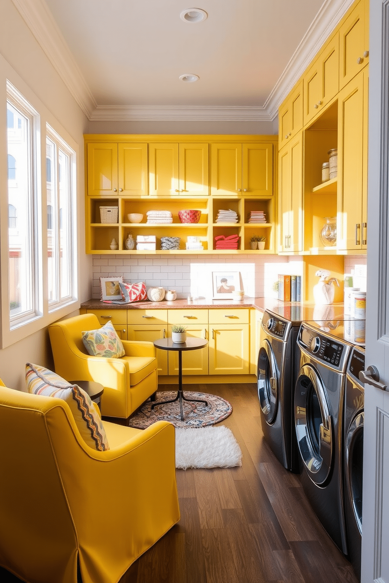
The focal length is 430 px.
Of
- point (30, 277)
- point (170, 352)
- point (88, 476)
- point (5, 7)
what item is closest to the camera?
point (88, 476)

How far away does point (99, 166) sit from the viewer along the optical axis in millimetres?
4742

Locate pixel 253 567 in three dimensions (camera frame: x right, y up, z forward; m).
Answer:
(0.26, -1.20, 1.86)

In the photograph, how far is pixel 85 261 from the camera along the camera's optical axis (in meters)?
4.80

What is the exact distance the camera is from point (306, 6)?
9.48 feet

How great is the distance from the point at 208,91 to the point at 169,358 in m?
2.77

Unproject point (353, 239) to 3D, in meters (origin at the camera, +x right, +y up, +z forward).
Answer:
(0.97, 0.32, 2.62)

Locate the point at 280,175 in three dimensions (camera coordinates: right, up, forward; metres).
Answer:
(0.89, 1.20, 4.44)

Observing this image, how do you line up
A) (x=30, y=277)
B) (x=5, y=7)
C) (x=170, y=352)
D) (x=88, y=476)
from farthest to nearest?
(x=170, y=352), (x=30, y=277), (x=5, y=7), (x=88, y=476)

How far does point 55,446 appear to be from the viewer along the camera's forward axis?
143cm

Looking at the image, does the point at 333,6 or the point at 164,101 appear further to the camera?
the point at 164,101

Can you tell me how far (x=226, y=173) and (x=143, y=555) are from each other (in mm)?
3833

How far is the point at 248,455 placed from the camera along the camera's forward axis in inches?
117

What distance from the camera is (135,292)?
15.6 feet

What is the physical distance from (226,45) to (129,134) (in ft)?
5.50

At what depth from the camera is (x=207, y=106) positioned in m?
4.82

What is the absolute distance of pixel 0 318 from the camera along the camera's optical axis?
238cm

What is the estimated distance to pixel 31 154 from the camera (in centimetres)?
304

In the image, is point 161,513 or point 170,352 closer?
point 161,513

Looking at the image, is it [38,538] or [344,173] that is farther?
[344,173]

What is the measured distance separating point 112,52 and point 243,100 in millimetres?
1636

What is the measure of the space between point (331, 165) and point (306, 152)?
0.42 m

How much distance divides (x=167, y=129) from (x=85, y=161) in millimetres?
1014
